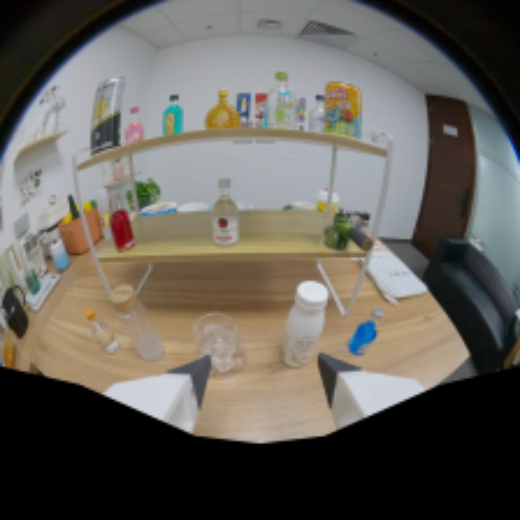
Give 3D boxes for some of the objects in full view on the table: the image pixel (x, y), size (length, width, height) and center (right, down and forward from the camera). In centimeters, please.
- white plastic bottle: [305, 323], [4.7, 3.4, 15.4], [5.7, 10.5, 26.6] cm
- white plastic bottle: [147, 342], [4.5, 3.0, 14.4], [-17.8, 10.9, 25.6] cm
- small blue bottle: [363, 335], [3.9, 2.2, 10.0], [17.7, 12.6, 29.0] cm
- clear drinking glass: [217, 337], [7.0, 6.4, 7.2], [-6.4, 13.5, 28.9] cm

